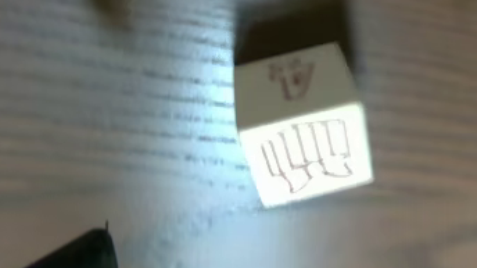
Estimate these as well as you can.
the block seen at (x=298, y=107) width across:
32 millimetres.
camera-to-block seen at (x=298, y=107) distance:
112 millimetres.
